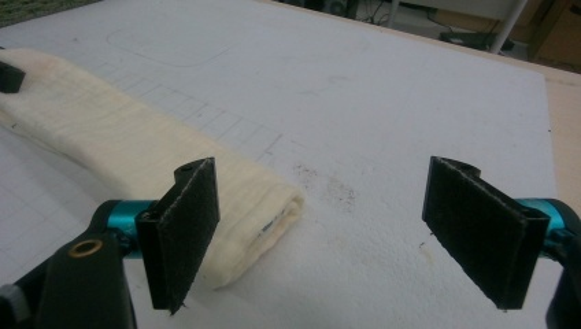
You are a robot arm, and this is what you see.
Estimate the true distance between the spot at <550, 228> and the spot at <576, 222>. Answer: 0.7 cm.
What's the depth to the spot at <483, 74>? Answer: 32.7 cm.
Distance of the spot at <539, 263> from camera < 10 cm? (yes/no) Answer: No.
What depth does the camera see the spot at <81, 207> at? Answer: 18.2 cm.
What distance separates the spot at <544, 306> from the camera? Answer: 15.2 cm.
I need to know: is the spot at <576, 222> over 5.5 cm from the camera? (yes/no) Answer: Yes.
